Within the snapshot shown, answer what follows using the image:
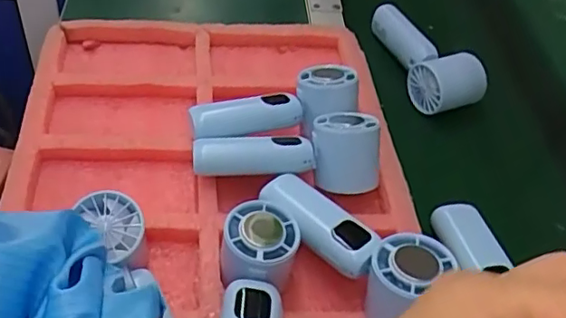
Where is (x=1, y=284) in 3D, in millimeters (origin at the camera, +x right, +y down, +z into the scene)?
(-138, 62, 269)

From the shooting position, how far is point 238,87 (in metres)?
0.539

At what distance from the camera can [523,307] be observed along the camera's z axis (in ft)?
0.688

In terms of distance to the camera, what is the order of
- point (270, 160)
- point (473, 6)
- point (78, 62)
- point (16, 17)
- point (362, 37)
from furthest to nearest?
1. point (473, 6)
2. point (16, 17)
3. point (362, 37)
4. point (78, 62)
5. point (270, 160)

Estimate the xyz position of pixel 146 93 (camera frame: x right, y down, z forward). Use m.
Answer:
(-0.131, -0.062, 0.531)

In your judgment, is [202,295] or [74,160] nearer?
[202,295]

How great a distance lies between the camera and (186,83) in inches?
21.02

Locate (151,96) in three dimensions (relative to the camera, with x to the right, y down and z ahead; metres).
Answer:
(-0.126, -0.060, 0.535)

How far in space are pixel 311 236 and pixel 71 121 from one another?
25.0 centimetres

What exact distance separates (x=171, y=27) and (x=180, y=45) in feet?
0.074

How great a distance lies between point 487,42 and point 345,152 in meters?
0.511

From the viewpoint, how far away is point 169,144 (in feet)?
1.611

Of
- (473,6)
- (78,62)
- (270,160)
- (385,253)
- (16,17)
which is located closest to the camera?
(385,253)

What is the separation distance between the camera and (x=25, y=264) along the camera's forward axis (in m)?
0.280

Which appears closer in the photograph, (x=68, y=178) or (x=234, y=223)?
(x=234, y=223)

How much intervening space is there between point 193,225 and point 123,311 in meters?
0.150

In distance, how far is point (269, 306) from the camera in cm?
38.4

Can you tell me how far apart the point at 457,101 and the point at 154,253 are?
32.3cm

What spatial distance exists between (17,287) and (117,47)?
352mm

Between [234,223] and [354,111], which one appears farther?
[354,111]

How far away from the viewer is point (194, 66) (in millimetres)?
544

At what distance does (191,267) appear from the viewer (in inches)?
17.18

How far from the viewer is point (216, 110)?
0.482 meters
